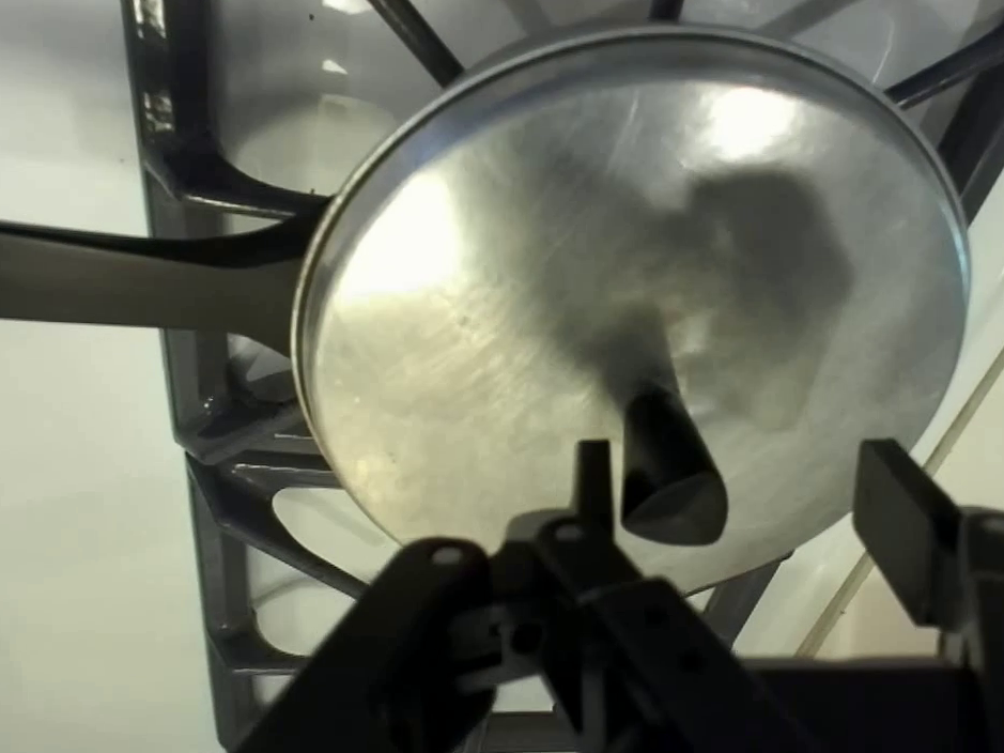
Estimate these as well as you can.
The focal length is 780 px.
**Question:** how long the black knob is?
Options: 0.7 inches | 1.3 inches | 3.8 inches | 2.2 inches
**Answer:** 1.3 inches

**Question:** Compute the norm of the vector from the black knob at (670, 470) to the round silver metal lid at (576, 306).
Options: 3.4 inches | 16.6 inches | 1.6 inches | 7.5 inches
**Answer:** 1.6 inches

